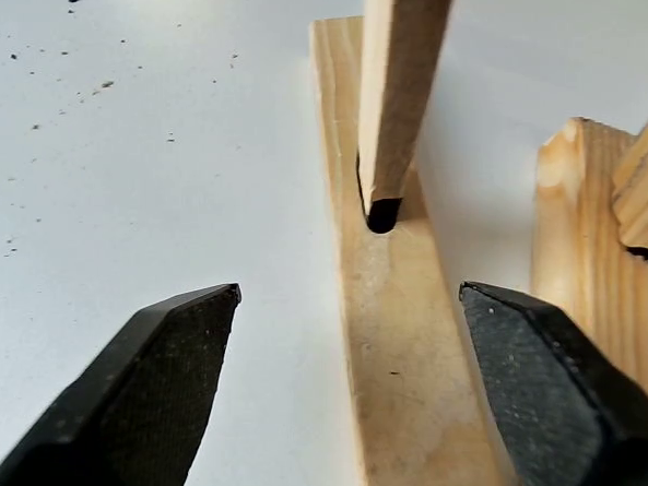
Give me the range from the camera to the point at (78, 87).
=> ~0.154 metres.
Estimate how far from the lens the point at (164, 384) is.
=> ~0.061 metres.
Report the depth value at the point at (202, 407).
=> ~0.076 metres.
